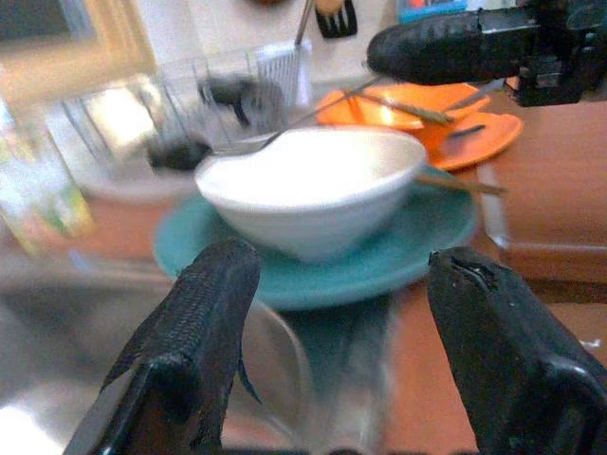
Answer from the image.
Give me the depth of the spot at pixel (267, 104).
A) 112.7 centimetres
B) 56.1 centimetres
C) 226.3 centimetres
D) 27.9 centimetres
B)
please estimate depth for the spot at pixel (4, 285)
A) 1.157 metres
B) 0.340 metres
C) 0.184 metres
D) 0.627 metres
B)
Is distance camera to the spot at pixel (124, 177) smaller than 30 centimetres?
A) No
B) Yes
A)
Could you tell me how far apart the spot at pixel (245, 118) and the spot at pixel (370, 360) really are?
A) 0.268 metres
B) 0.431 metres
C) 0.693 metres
B)
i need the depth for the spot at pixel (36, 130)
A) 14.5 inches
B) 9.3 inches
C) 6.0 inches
A)
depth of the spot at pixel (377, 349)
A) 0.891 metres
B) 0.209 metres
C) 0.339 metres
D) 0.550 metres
B)
